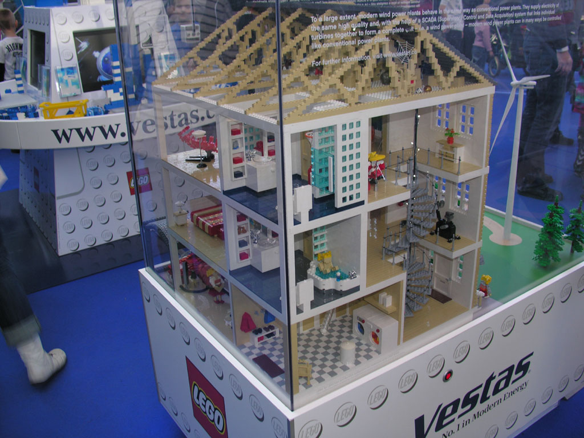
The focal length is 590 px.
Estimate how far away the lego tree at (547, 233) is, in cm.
160.0
